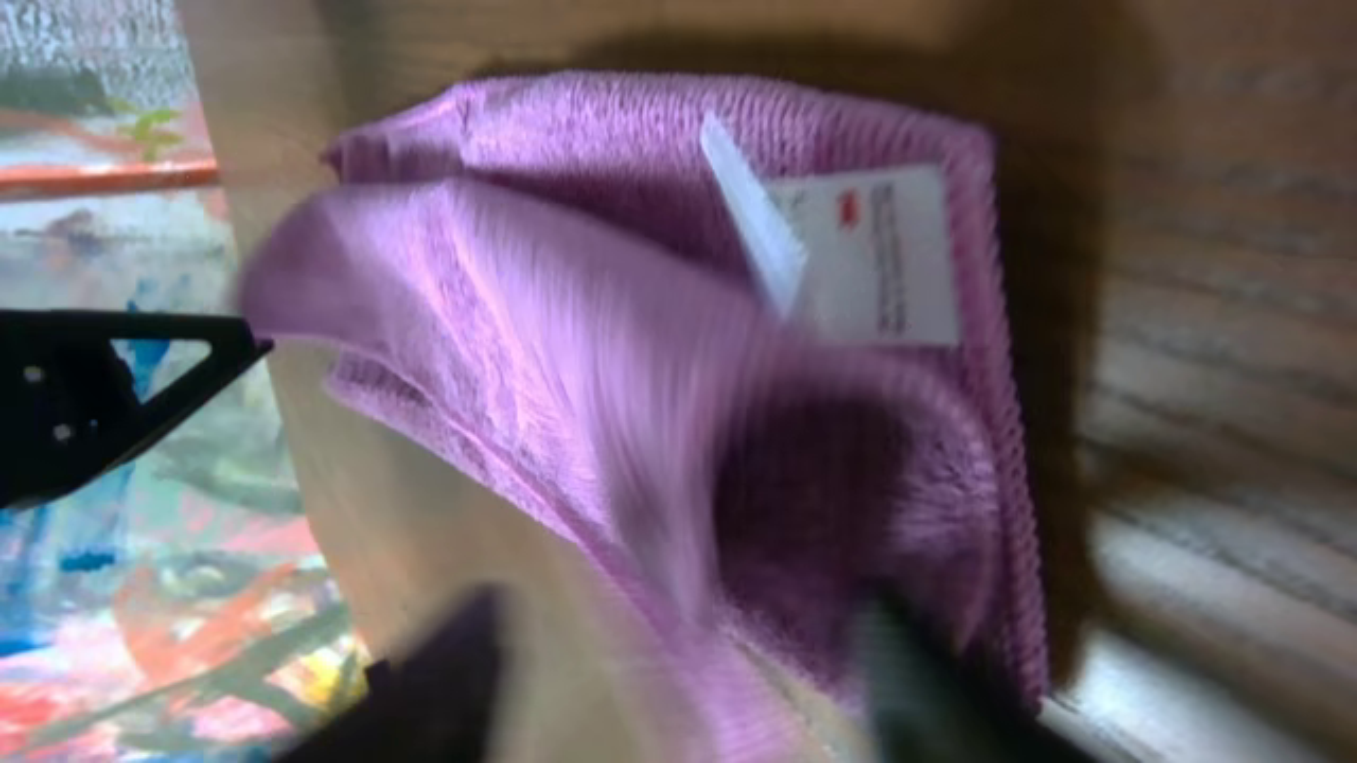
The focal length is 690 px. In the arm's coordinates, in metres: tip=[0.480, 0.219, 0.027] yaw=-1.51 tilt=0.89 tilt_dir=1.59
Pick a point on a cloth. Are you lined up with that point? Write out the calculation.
Cloth: pixel (766, 467)
Going straight down, the gripper lands at: (800, 556)
Error right in the picture ≈ -0.007 m
Error up in the picture ≈ 0.014 m
Picture right, in the arm's axes = (cos(yaw), sin(yaw)) = (cos(-1.51), sin(-1.51)) = (0.061, -0.998)
Picture up, in the arm's axes = (-sin(yaw), cos(yaw)) = (0.998, 0.061)
Move = error right × picture right + error up × picture up = -0.007 × (0.061, -0.998) + 0.014 × (0.998, 0.061) = (0.014, 0.008) m
Target = tip + move = (0.480, 0.219) + (0.014, 0.008) = (0.494, 0.227) m
Length of the move = √(0.014² + 0.008²) = 0.016 m
Lined up (within 0.02 m)? 0.016 < 0.02, so yes
